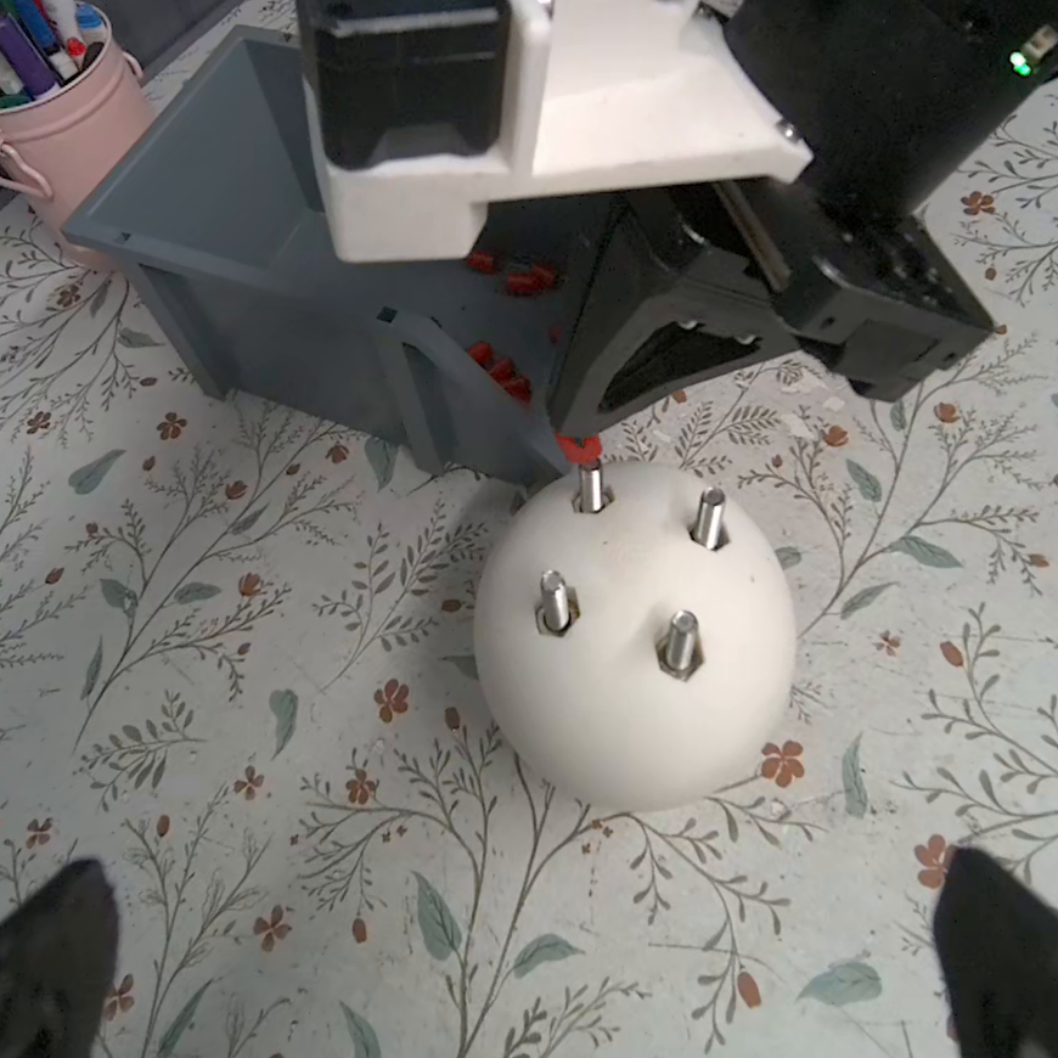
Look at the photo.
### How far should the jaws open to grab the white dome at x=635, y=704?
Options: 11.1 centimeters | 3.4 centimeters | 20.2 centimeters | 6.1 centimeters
11.1 centimeters

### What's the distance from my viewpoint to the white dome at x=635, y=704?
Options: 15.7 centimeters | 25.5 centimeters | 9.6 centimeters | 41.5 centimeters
25.5 centimeters

